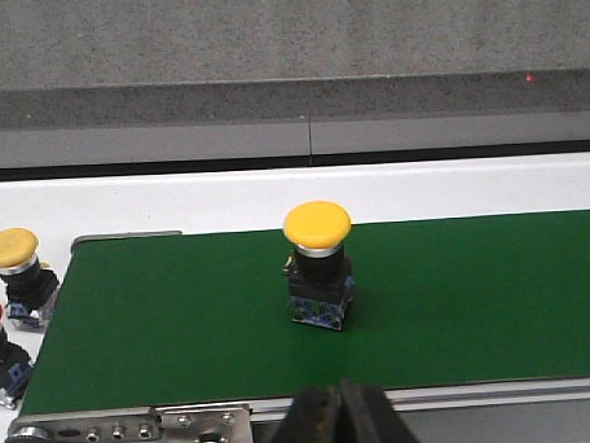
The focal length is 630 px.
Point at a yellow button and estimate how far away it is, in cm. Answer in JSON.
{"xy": [316, 223], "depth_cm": 35.4}
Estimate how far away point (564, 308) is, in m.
0.404
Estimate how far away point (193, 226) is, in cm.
58.0
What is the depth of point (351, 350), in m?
0.384
